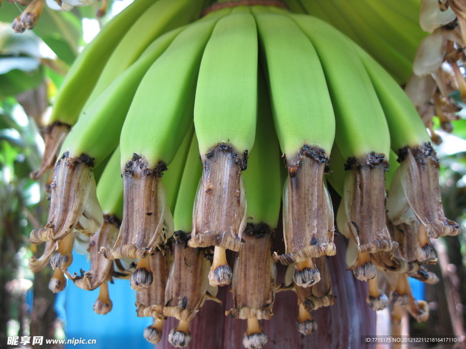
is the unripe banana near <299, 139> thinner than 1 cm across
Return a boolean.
false
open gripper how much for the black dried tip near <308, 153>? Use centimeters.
1.6 cm
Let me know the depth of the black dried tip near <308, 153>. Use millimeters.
195 mm
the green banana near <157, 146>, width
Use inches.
0.9 in
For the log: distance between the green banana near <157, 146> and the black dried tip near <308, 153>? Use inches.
2.4 in
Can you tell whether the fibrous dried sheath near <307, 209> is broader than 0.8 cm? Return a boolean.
true
